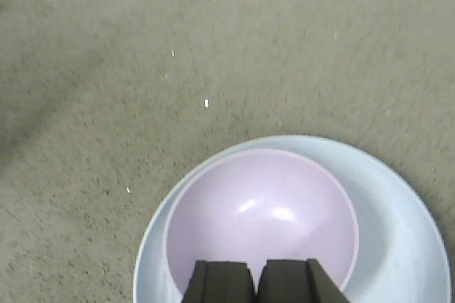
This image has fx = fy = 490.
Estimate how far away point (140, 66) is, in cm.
51.3
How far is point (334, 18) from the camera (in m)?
0.519
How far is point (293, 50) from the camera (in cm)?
50.0
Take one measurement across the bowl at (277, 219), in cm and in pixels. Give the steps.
Physical size ≈ 13.1 cm
Edge pixels: (167, 222), (356, 217)
Apparent size = √((356 − 167)² + (222 − 217)²) = 189 px
